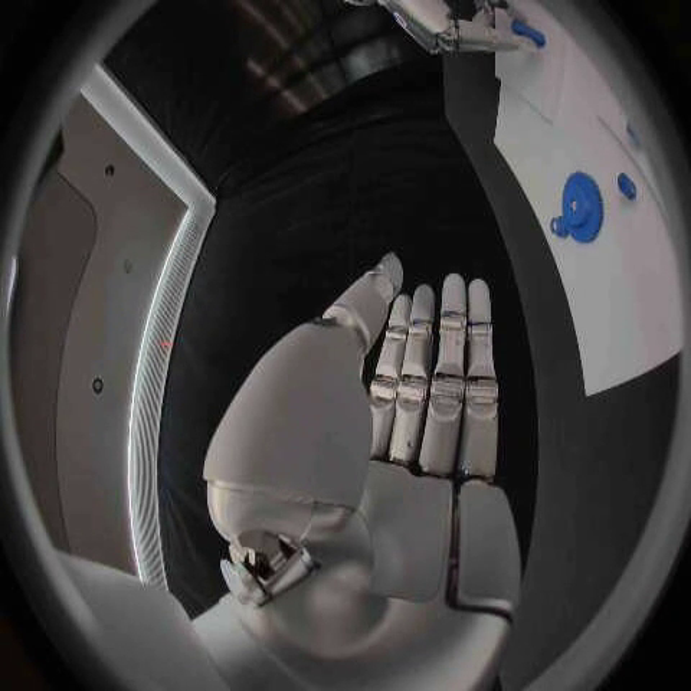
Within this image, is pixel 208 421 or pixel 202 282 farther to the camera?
pixel 202 282

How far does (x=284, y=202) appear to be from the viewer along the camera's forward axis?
101.9 cm

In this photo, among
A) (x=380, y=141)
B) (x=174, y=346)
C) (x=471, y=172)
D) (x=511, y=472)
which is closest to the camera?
(x=511, y=472)

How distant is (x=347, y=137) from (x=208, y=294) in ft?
4.083

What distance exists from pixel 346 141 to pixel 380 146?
0.838 ft

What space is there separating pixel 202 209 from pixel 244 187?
0.554 meters

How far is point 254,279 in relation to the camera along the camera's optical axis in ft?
3.148

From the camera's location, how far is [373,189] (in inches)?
31.43

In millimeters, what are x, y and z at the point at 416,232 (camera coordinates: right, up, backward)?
(262, 350, -680)

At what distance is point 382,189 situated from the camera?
78.1 centimetres

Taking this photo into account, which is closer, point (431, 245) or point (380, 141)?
point (431, 245)

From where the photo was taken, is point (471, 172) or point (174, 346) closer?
point (471, 172)

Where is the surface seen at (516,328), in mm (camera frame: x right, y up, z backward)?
(512, 42, -469)

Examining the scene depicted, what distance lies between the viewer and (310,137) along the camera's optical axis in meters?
1.019

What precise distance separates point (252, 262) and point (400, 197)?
0.826 meters

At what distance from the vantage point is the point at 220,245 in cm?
122.3

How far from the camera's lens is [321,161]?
38.78 inches

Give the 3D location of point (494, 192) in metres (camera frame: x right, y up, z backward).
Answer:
(0.315, 0.266, -0.303)

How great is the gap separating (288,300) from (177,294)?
129.0 cm

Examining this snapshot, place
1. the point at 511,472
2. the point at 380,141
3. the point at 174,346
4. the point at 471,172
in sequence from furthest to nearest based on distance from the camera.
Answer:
1. the point at 174,346
2. the point at 380,141
3. the point at 471,172
4. the point at 511,472

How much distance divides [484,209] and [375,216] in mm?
456

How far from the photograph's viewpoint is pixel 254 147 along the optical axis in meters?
1.098

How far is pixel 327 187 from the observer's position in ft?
2.983
